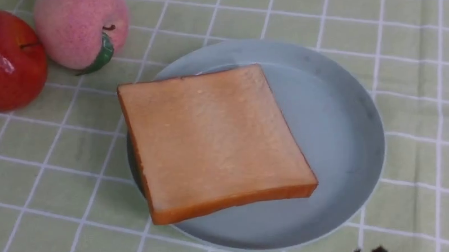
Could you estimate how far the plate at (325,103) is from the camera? 16in.
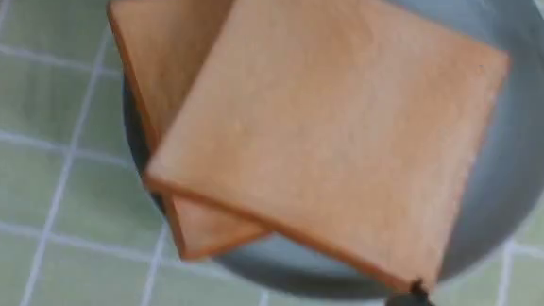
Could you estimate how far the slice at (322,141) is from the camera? 13in.
